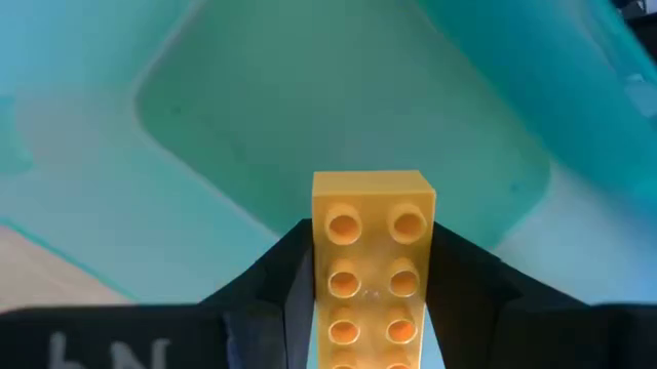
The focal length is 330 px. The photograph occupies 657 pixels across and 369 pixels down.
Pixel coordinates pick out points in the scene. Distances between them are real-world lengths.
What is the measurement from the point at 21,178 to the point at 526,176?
227mm

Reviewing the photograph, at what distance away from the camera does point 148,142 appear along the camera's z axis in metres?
0.142

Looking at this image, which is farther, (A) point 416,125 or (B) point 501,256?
(B) point 501,256

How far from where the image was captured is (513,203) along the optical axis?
161 mm

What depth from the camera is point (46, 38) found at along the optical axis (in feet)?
0.417

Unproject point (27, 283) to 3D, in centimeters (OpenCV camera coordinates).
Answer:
(-14.3, 4.7, 15.6)

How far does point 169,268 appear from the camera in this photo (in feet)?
0.524

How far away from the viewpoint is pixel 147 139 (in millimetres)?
141

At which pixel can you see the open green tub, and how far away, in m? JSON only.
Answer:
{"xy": [349, 113], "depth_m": 0.143}

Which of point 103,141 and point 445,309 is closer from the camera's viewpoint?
point 445,309

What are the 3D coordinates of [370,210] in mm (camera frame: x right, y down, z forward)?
(11, 7, 85)

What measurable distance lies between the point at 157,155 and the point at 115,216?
36 millimetres

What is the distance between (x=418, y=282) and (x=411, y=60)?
0.092 meters

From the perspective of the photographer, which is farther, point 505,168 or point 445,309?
point 505,168

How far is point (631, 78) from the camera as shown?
0.476 feet

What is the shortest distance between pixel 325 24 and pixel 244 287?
10.9cm

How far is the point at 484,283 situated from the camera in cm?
6.6

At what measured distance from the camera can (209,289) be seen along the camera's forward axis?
6.51 inches

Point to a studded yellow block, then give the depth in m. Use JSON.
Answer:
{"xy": [372, 269], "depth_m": 0.089}
